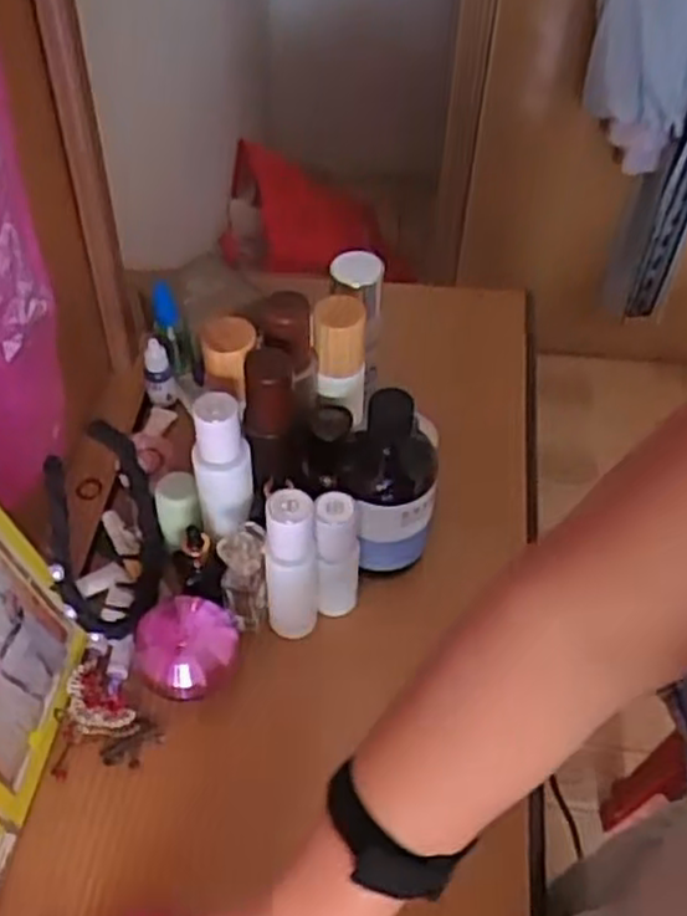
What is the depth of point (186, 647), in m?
0.64
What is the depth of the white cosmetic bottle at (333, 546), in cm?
65.2
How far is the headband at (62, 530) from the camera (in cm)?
66.2
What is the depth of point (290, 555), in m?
0.62
